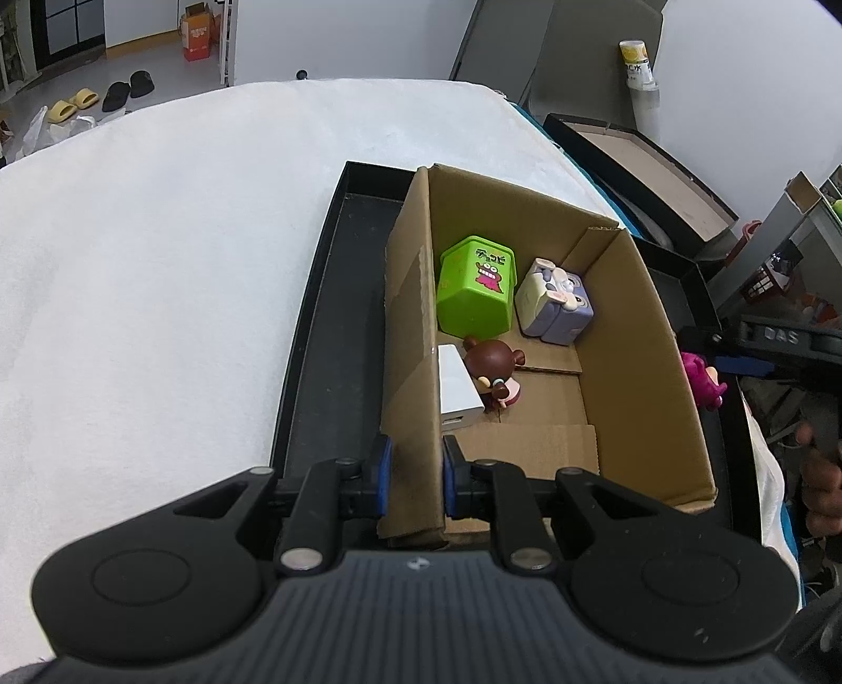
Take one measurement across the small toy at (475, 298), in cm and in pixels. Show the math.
Actual span: about 6.6 cm
Opposite edges: (471, 334), (482, 238)
Span in the image = sqrt((482 - 471)^2 + (334 - 238)^2) = 97 px
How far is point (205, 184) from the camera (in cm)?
31.0
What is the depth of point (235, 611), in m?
0.044
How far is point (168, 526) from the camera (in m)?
0.060
